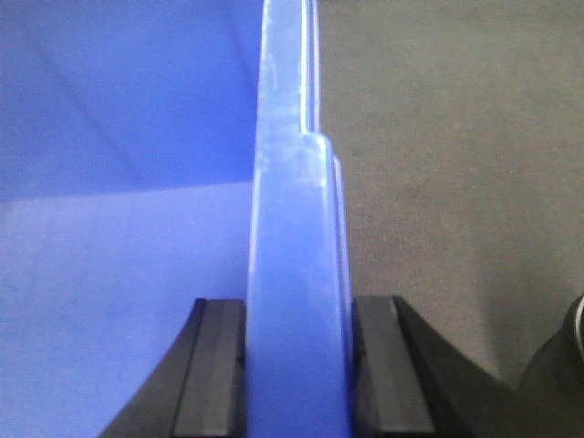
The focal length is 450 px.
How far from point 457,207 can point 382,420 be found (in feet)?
1.69

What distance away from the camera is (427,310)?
0.48 metres

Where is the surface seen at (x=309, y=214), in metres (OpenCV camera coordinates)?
(0.004, 0.003, 0.110)

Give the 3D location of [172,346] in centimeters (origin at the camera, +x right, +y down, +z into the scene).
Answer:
(-2.4, 2.8, 9.0)

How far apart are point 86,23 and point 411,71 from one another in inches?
22.38

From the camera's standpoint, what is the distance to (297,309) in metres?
0.10

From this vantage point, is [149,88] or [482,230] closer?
[149,88]

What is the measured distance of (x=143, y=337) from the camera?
286 millimetres

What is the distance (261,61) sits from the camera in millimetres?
140

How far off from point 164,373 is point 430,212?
0.51 metres

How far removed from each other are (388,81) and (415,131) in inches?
4.46

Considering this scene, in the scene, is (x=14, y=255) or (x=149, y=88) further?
(x=14, y=255)

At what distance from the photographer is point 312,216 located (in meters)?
0.11

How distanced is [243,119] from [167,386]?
0.714 ft

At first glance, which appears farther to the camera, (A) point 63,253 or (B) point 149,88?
(A) point 63,253

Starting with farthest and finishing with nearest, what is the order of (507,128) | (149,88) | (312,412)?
(507,128), (149,88), (312,412)

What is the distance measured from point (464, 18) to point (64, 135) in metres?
0.71

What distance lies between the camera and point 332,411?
0.297 ft

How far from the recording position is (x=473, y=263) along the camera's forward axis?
0.51 m

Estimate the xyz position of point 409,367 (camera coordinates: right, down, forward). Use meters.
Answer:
(0.022, 0.031, 0.085)

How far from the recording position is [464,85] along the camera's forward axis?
680mm

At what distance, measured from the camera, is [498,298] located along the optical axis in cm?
47.9

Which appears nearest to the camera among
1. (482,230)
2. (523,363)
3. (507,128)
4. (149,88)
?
(149,88)
